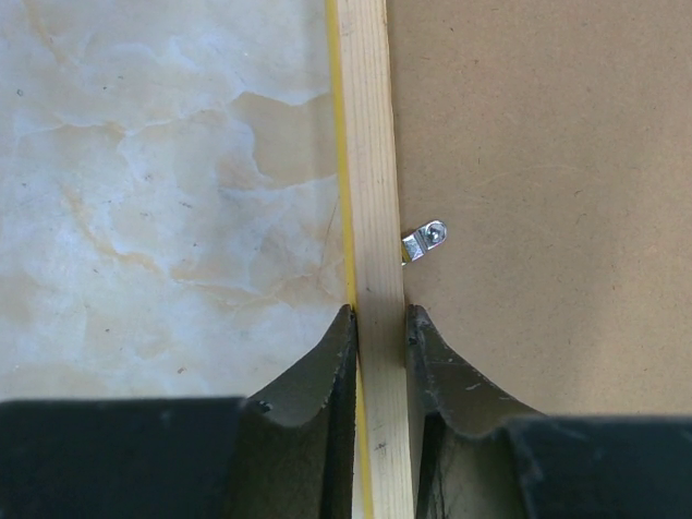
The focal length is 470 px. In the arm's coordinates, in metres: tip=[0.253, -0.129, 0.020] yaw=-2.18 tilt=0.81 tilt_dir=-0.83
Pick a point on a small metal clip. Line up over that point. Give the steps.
Small metal clip: at (429, 236)
Going straight down, the gripper lands at: (384, 318)
Offset right in the image ≈ 0.017 m
Offset up in the image ≈ 0.025 m
Image right, in the arm's axes = (cos(yaw), sin(yaw)) = (cos(-2.18), sin(-2.18)) = (-0.572, -0.820)
Image up, in the arm's axes = (-sin(yaw), cos(yaw)) = (0.820, -0.572)
Move = offset right × image right + offset up × image up = 0.017 × (-0.572, -0.820) + 0.025 × (0.820, -0.572) = (0.011, -0.028) m
New position = tip + move = (0.253, -0.129) + (0.011, -0.028) = (0.264, -0.157) m
Distance to move = √(0.011² + (-0.028)²) = 0.030 m
Lined up before moving (within 0.02 m)? 0.030 ≥ 0.02, so no
